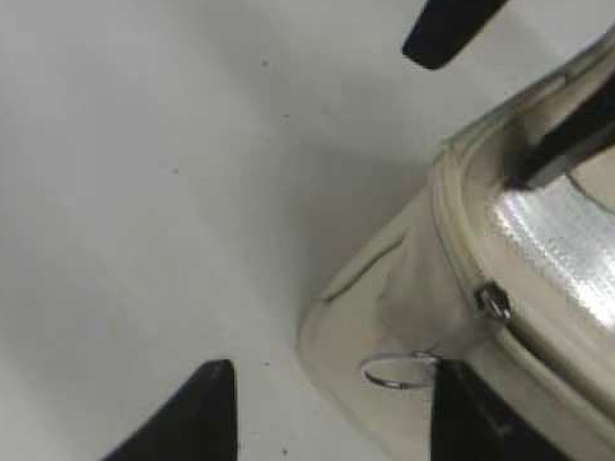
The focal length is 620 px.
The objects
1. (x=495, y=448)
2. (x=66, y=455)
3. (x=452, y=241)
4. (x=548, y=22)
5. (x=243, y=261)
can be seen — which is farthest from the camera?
(x=548, y=22)

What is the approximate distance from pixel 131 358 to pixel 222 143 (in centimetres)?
11.7

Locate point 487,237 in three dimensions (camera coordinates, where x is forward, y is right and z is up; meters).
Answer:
(0.172, 0.049, -0.002)

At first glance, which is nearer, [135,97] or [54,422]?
[54,422]

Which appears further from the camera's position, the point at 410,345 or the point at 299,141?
the point at 299,141

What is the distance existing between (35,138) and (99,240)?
57 millimetres

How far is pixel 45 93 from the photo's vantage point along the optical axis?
0.300 meters

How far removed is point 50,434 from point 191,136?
0.150m

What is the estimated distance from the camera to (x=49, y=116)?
296 mm

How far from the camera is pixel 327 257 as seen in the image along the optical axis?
31.2 centimetres

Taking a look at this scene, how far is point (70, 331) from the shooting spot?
0.852 feet

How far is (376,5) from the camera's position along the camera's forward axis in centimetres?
39.8

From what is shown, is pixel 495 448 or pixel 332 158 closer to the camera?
pixel 495 448

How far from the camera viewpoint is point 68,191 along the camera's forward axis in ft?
0.931

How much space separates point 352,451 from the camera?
0.275m

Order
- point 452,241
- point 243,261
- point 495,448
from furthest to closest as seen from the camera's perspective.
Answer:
1. point 243,261
2. point 452,241
3. point 495,448

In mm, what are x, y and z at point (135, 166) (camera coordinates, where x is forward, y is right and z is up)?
(299, -81, 30)

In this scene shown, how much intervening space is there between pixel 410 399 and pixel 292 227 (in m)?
0.119

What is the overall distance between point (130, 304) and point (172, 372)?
34 millimetres

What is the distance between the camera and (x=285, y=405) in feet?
0.900

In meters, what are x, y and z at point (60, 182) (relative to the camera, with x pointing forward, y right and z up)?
(0.285, -0.110, 0.021)

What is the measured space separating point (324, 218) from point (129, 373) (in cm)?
12.1

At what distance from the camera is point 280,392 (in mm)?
276
